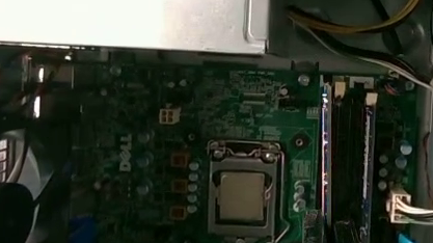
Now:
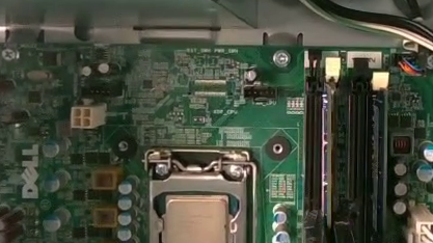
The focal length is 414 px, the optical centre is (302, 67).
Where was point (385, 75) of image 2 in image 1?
[375, 94]
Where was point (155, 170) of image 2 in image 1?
[213, 155]
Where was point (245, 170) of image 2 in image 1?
[276, 157]
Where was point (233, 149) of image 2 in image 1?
[268, 141]
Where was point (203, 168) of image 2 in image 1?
[247, 154]
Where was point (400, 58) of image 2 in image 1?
[386, 83]
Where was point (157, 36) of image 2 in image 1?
[215, 60]
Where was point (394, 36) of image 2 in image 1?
[382, 67]
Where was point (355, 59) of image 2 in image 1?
[355, 82]
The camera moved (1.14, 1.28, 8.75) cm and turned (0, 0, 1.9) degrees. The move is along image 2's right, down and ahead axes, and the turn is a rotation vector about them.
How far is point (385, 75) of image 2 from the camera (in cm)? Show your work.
Match in image 1: (375, 94)
Lens distortion: small
Without the rotation = (375, 94) rotated by (0, 0, -1.9) degrees = (376, 92)
Parallax in y = 92 − 75 = 17 px
Pixels from centre = 92 − 67 = 25 px
Depth = (focal length × move down − pixels from centre × move ahead) / parallax = (414 × 1.28 − 25 × 8.75) / 17 = (529.92 − 218.75) / 17 = 311.17 / 17 = 18.3 cm
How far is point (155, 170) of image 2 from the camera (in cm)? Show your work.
Match in image 1: (213, 155)
Lens distortion: small
Without the rotation = (213, 155) rotated by (0, 0, -1.9) degrees = (216, 158)
Parallax in x = 216 − 155 = 61 px
Pixels from centre = 216 − 302 = -86 px
Depth = (focal length × move right − pixels from centre × move ahead) / parallax = (414 × 1.14 − (-86) × 8.75) / 61 = (471.96 − (-752.5)) / 61 = 1224.46 / 61 = 20.1 cm
